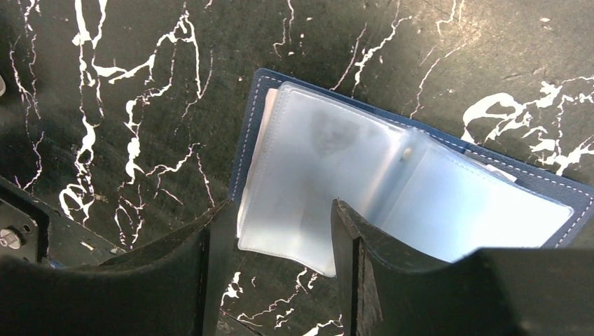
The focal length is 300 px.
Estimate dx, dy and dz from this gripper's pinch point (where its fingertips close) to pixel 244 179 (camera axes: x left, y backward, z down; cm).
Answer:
(2.1, -1.8, -1.3)

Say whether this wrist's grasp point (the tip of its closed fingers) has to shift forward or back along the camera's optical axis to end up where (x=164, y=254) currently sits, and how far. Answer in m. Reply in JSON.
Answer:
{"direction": "back", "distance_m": 0.070}

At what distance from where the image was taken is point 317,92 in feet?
0.47

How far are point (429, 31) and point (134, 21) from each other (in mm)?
144

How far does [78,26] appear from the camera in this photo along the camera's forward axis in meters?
0.17

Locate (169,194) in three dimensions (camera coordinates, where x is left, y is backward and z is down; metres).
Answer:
(0.082, -0.195, 0.015)

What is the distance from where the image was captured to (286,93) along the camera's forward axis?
0.13 m

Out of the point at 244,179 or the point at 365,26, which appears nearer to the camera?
the point at 365,26

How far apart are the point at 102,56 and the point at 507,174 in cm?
21.6

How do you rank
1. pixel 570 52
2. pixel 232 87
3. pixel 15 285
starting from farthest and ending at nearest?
pixel 232 87
pixel 570 52
pixel 15 285

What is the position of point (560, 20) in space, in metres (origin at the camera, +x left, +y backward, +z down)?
(-0.098, -0.112, -0.056)

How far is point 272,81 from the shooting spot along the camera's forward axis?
5.54 inches

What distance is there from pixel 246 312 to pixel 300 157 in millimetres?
138

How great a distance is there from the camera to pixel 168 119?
173mm

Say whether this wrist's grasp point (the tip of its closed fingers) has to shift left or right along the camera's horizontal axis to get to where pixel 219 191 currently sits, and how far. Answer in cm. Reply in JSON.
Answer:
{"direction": "left", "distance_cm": 3.9}

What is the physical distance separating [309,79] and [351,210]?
0.07 metres

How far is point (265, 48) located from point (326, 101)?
0.04 metres

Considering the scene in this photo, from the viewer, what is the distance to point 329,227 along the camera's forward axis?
0.16 meters

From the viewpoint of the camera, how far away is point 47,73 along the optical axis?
0.18 m

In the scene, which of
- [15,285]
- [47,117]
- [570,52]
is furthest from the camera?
[47,117]

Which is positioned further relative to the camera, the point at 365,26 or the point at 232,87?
the point at 232,87

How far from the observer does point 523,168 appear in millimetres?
132

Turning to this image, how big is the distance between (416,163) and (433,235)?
32 millimetres

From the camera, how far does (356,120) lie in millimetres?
133

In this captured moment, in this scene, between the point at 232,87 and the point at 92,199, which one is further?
the point at 92,199

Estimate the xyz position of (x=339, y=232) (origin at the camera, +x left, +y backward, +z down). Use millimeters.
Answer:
(-17, -123, 25)

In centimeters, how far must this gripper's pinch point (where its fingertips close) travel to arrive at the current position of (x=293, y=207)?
1.1
